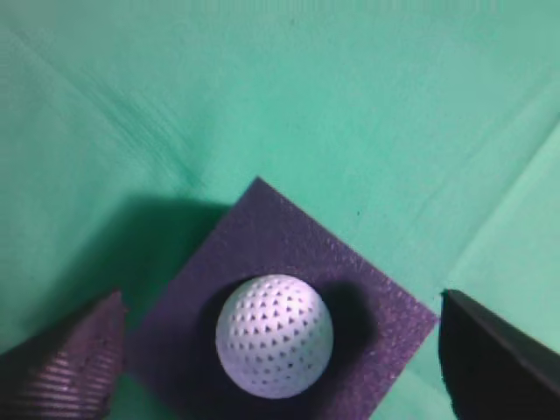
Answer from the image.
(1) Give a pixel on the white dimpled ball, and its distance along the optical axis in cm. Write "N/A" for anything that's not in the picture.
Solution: (x=273, y=336), 13.9 centimeters
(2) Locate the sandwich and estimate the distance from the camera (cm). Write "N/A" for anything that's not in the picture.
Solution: N/A
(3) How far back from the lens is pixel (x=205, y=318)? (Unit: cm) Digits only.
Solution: 15.5
